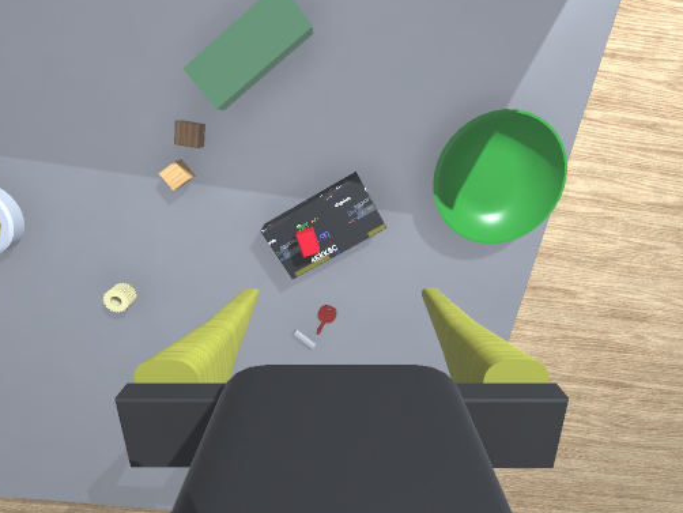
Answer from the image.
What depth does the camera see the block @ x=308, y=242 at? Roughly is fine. 426 mm
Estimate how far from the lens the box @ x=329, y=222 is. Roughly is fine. 441 mm
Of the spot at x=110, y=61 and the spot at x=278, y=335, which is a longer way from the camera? the spot at x=278, y=335
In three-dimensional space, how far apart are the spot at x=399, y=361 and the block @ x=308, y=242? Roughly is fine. 239 mm
